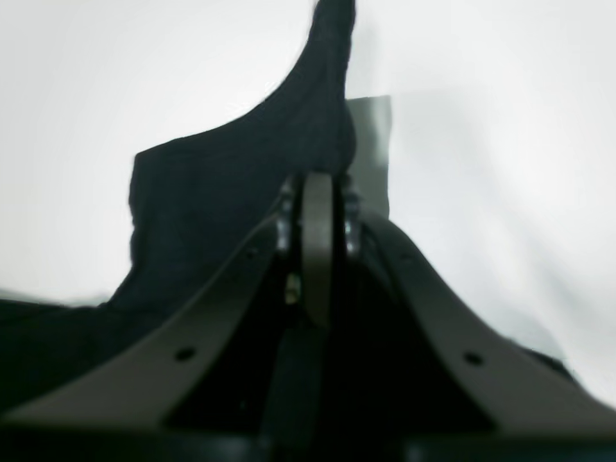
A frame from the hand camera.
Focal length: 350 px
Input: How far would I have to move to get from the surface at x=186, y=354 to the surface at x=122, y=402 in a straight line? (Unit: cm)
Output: 1.3
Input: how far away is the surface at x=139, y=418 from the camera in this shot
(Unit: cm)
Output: 4.7
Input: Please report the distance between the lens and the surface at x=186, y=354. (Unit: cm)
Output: 6.2
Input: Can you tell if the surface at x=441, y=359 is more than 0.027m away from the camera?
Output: yes
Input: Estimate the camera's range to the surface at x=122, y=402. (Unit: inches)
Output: 2.0
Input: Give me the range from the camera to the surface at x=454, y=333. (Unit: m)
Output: 0.062
